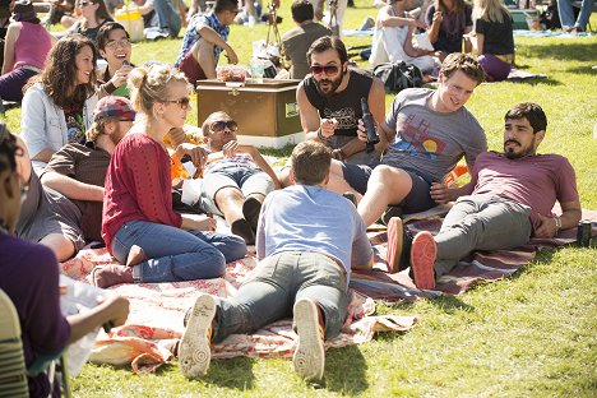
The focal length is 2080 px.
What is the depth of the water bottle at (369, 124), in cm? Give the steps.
Endpoints: (364, 97), (373, 150)
Physical size ≈ 37.1 cm
Size in pixels = √((373 − 364)² + (150 − 97)²) = 54 px
Distance = focal length × physical size ÷ size in pixels = 2080 × 37.1 ÷ 54 = 1429.0 cm
